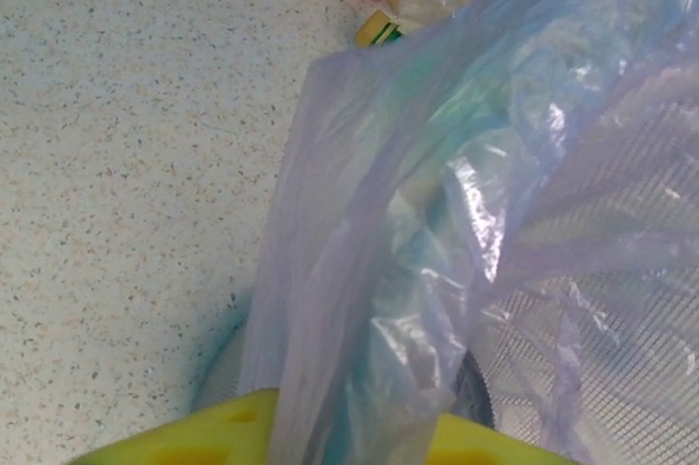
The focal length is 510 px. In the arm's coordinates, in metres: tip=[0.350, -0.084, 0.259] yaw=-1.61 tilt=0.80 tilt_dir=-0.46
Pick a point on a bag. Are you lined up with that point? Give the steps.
Bag: pixel (506, 187)
Spot straight below the gripper: (168, 373)
Offset right in the picture ≈ 0.010 m
Offset up in the picture ≈ 0.032 m
Picture right, in the arm's axes = (cos(yaw), sin(yaw)) = (cos(-1.61), sin(-1.61)) = (-0.039, -0.999)
Picture up, in the arm's axes = (-sin(yaw), cos(yaw)) = (0.999, -0.039)
Move = offset right · picture right + offset up · picture up = 0.010 · (-0.039, -0.999) + 0.032 · (0.999, -0.039) = (0.032, -0.011) m
New position = tip + move = (0.350, -0.084) + (0.032, -0.011) = (0.382, -0.095) m
Length of the move = √(0.032² + (-0.011)²) = 0.034 m
Lined up (within 0.02 m)? 0.034 ≥ 0.02, so no
